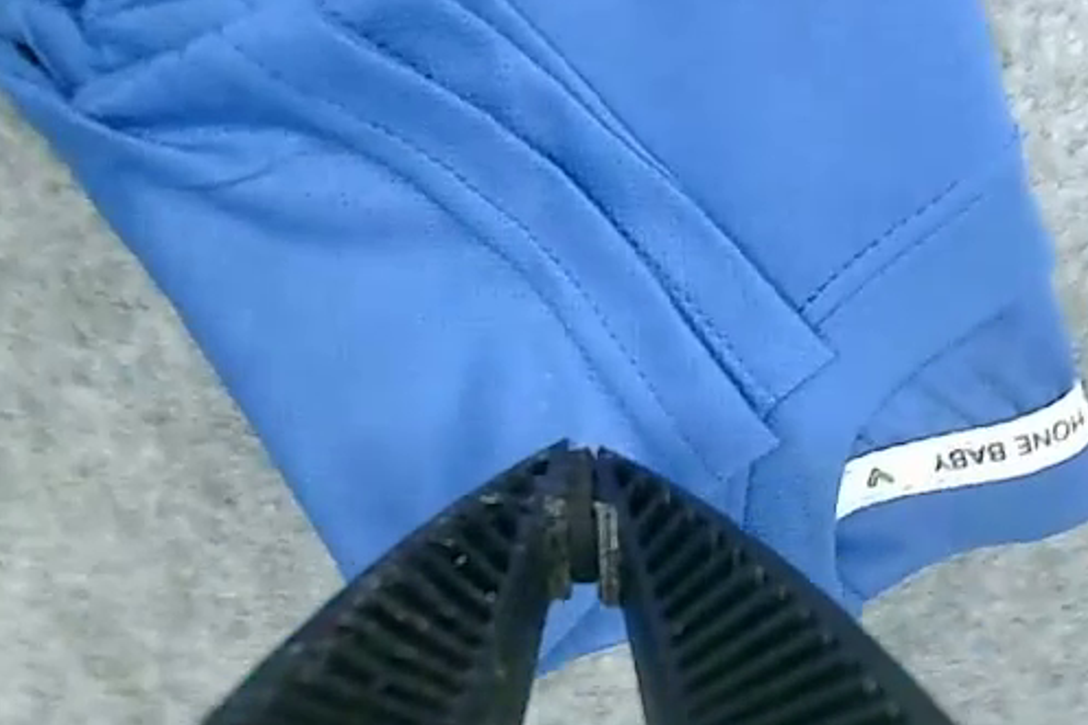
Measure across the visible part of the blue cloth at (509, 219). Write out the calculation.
Real size ≈ 15.3 cm
Opposite edges: (108, 219), (1038, 219)
Size in the image = 1038 - 108 = 930 px
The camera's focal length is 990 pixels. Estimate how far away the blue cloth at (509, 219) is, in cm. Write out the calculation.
Depth = focal length × real size / size in the image = 990 × 15.3 / 930 = 16.3 cm
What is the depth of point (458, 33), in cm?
15.7
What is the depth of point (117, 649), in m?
0.20
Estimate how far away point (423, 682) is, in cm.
9.1
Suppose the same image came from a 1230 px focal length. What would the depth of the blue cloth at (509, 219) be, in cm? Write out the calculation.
Depth = focal length × real size / size in the image = 1230 × 15.3 / 930 = 20.2 cm
